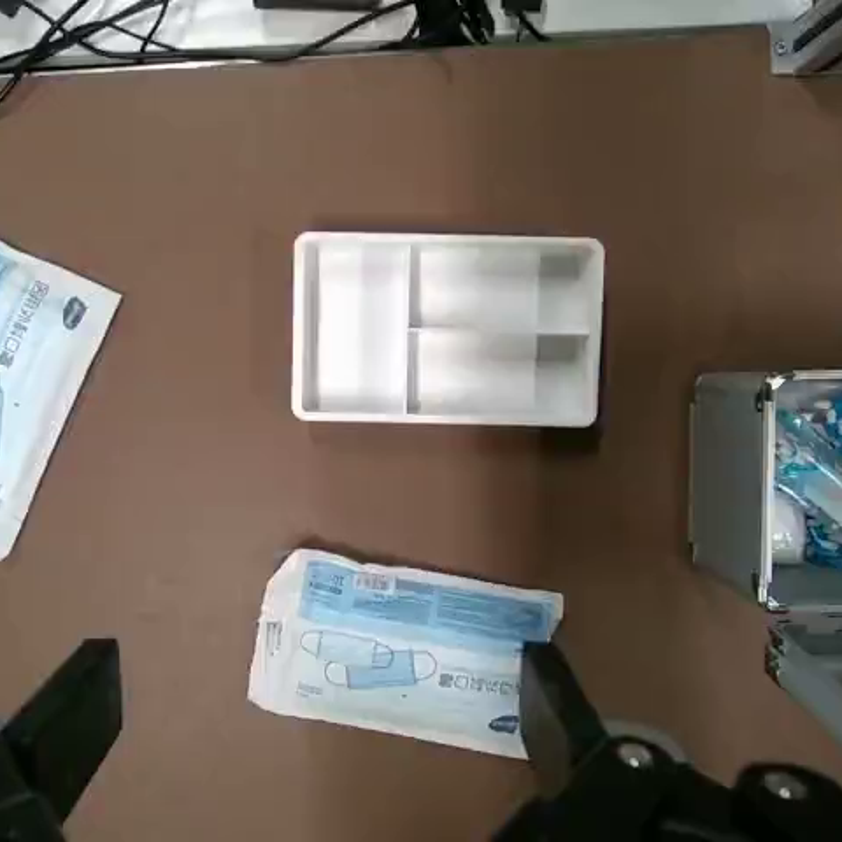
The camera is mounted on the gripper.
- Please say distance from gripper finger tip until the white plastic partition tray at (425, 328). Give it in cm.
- 42.2 cm.
